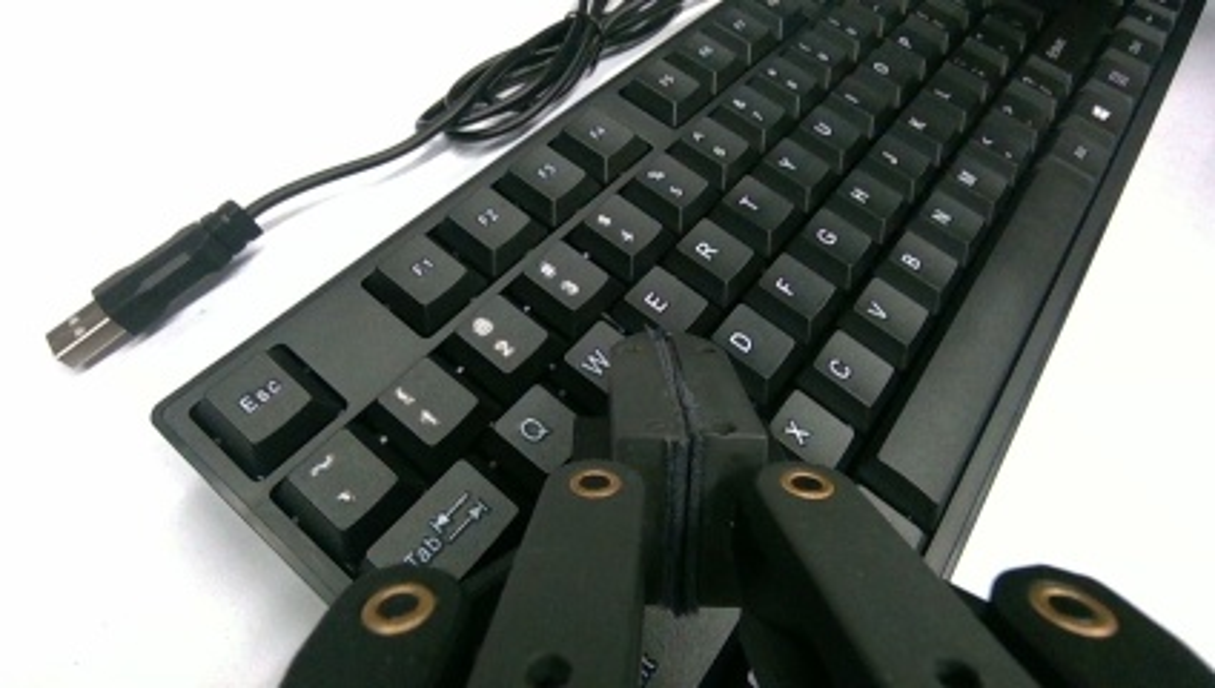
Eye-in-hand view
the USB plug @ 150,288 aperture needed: 0.5 in.
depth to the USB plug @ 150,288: 5.1 in.
